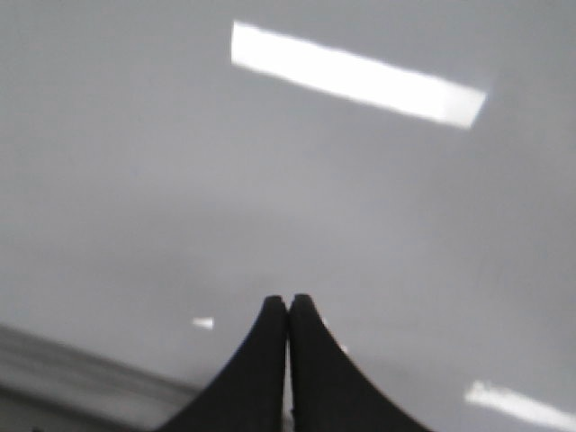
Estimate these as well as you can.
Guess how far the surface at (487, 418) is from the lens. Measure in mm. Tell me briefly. About 185 mm from the camera.
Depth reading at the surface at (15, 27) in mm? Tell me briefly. Maybe 191 mm.
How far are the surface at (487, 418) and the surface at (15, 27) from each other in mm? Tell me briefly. About 260 mm, straight-line.
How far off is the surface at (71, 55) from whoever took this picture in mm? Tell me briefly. About 192 mm from the camera.
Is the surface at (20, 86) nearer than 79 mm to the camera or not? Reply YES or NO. NO
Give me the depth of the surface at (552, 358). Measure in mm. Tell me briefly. 191 mm.
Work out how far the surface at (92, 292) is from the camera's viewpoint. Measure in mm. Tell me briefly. Maybe 178 mm.
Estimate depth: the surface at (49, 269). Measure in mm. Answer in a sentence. It's roughly 178 mm from the lens.
